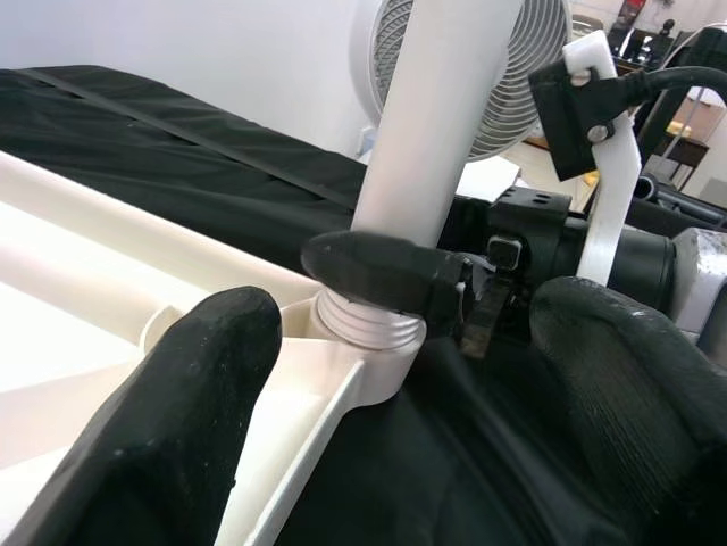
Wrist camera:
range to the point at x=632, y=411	7 centimetres
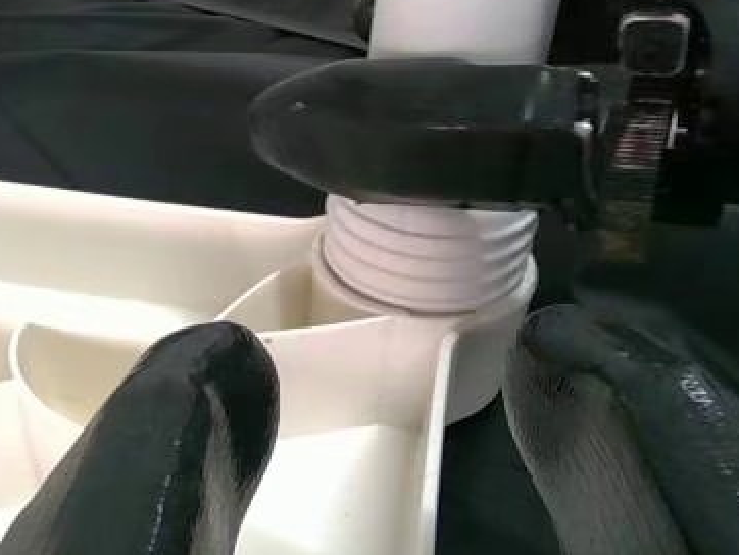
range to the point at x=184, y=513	6 centimetres
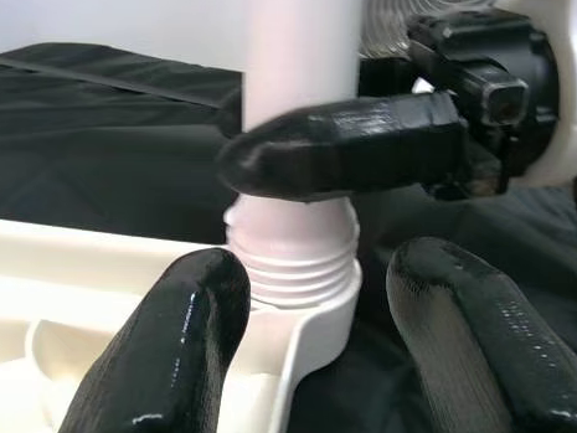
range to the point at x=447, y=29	14 centimetres
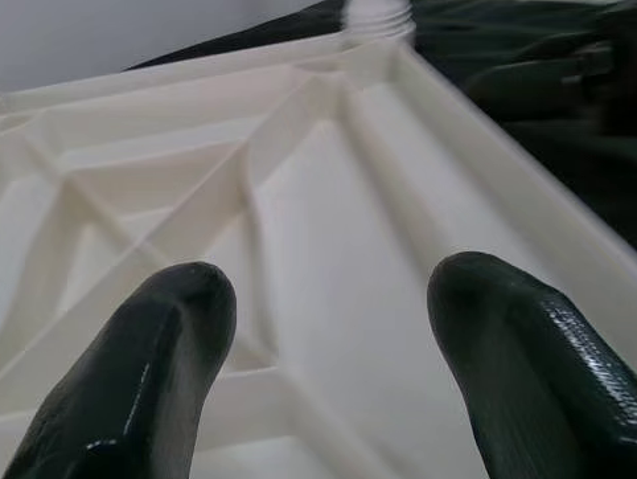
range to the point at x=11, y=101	37 centimetres
